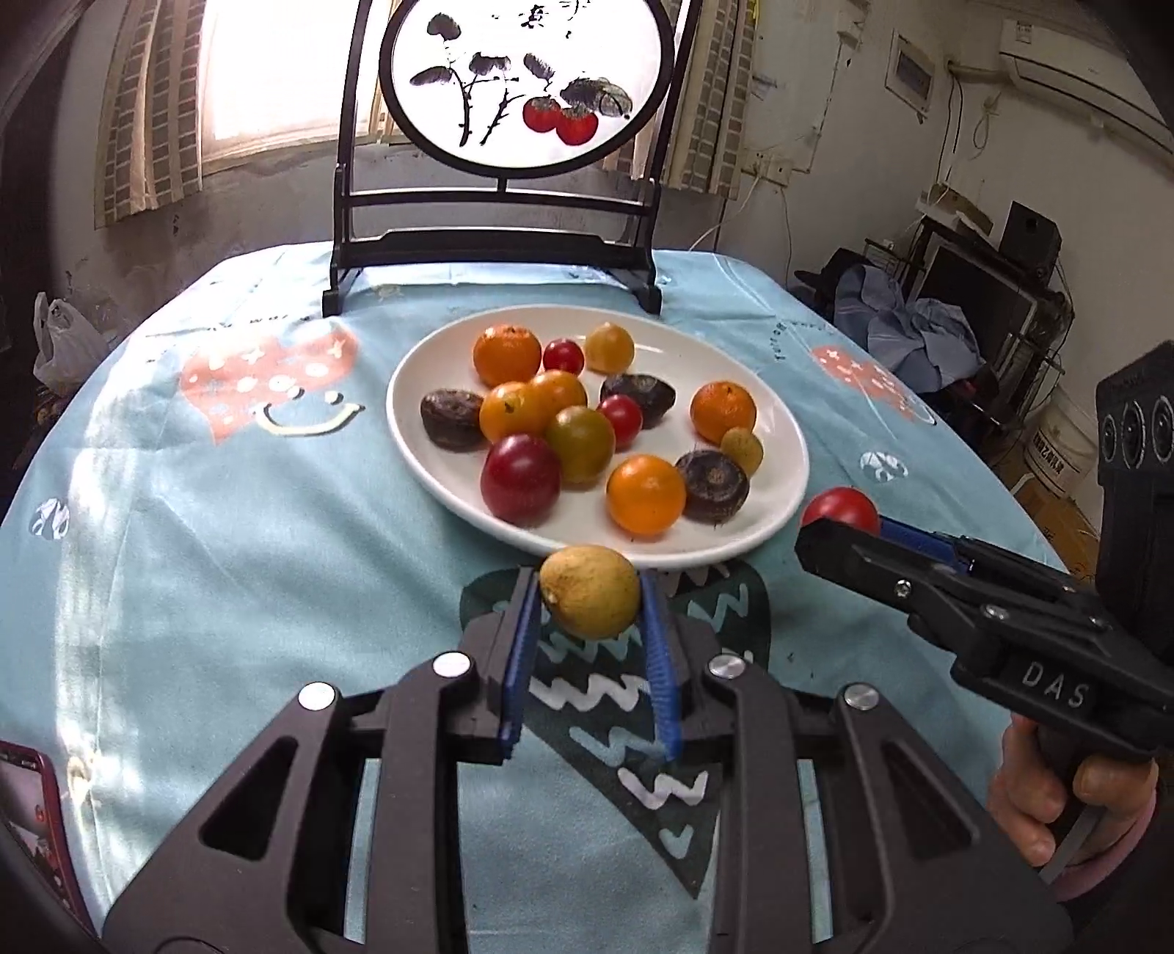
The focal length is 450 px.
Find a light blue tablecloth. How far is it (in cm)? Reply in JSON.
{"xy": [221, 529], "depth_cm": 17.4}
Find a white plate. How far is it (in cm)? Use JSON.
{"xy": [786, 470], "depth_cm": 25.5}
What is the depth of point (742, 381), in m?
0.33
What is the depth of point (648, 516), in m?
0.20
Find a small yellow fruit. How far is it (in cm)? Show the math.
Location: (591, 591)
Opposite edges: (584, 545), (597, 641)
Span in pixels = √((597 − 584)² + (641 − 545)²) = 97 px
True span ≈ 2.5 cm
Depth = focal length × true span ÷ span in pixels = 450 × 2.5 ÷ 97 = 11.6 cm
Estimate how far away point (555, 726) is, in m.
0.15
